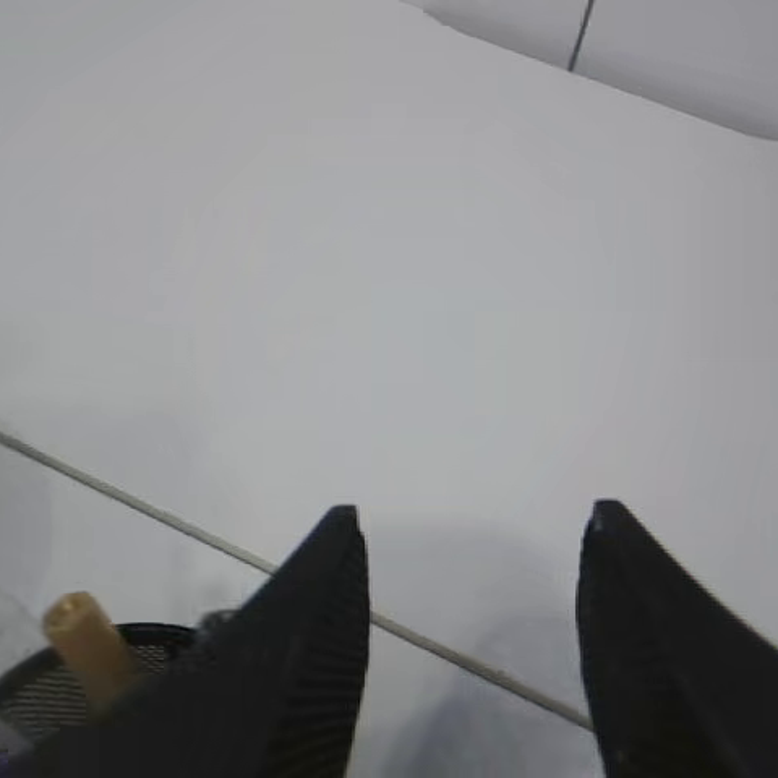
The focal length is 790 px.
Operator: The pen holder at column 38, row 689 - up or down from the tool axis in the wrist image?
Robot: Needs to go down.
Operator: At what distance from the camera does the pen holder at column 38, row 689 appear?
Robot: The depth is 192 mm.
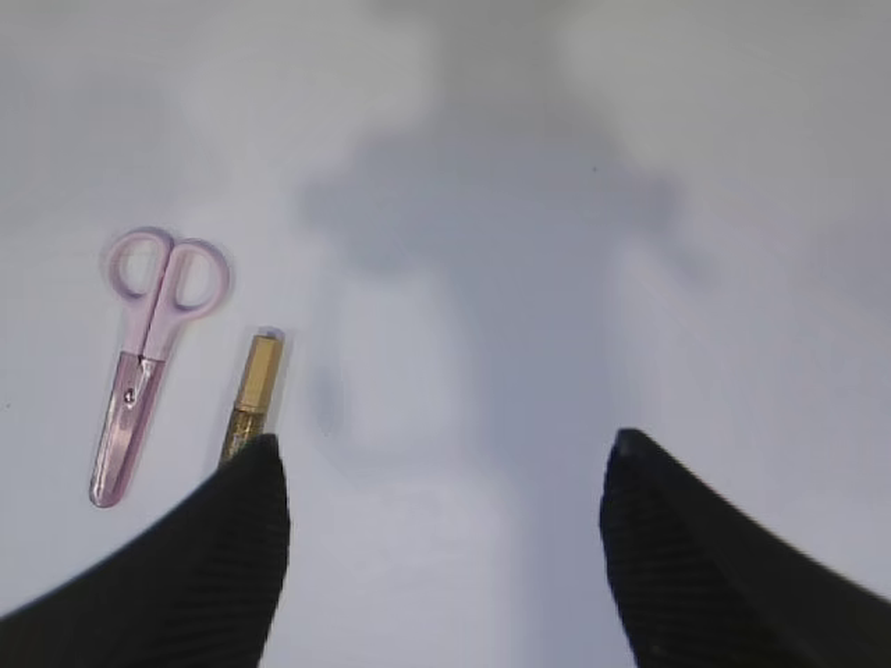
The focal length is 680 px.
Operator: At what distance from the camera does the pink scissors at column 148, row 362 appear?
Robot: The depth is 301 mm.
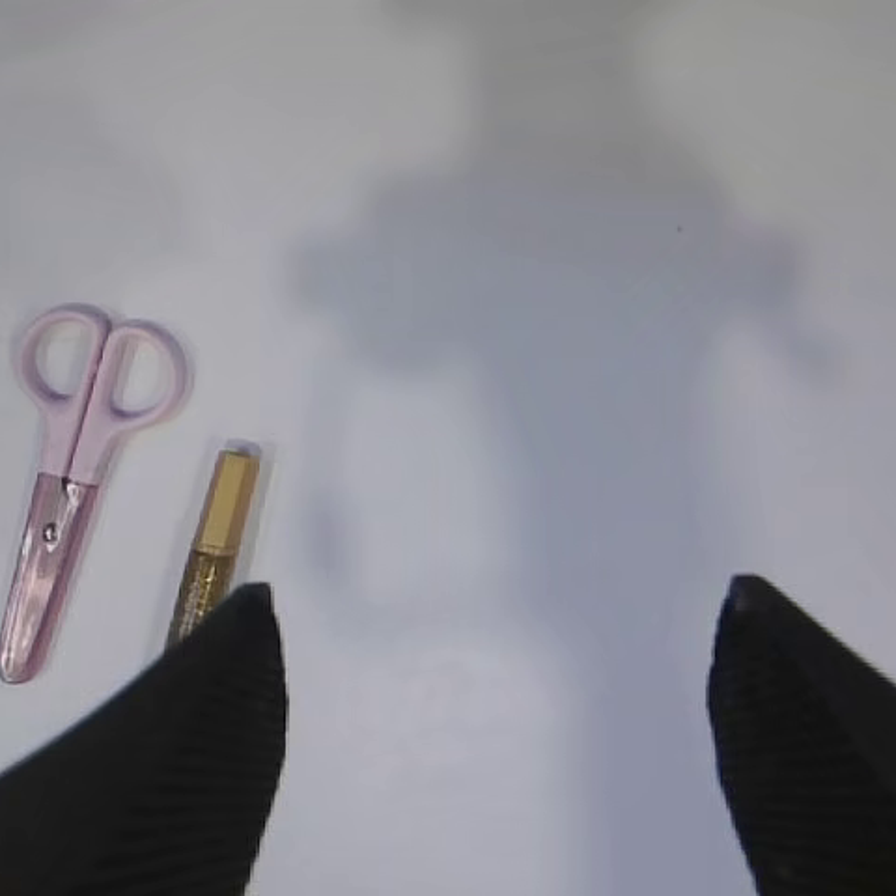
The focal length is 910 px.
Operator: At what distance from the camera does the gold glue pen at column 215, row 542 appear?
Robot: The depth is 292 mm.
